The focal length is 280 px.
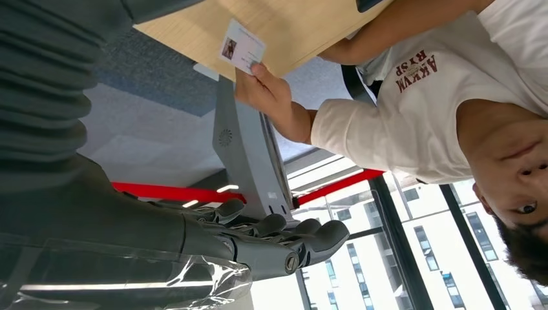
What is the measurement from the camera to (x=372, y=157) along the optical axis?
66.0cm

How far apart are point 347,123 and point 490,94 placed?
27.5 cm

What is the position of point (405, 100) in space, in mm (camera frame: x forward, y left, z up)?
(622, -297, 131)

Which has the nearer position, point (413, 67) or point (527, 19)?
point (527, 19)

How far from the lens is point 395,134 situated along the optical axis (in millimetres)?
636

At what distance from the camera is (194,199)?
94.8cm

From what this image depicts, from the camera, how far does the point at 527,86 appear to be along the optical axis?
20.25 inches

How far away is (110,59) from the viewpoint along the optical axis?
135.7 centimetres

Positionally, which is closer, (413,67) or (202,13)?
(202,13)

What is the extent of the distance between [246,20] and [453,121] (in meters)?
0.451

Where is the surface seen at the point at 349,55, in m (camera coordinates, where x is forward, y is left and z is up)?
(0.613, -0.170, 0.228)

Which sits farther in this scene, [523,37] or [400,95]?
[400,95]

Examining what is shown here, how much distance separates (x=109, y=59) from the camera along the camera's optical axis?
135.5cm

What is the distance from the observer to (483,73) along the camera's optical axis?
0.546 metres

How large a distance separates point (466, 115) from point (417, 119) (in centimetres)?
9.5

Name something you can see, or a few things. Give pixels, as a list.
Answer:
- ID card (241, 47)

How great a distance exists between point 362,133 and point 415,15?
25.4cm

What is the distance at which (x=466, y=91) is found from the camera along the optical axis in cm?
55.0
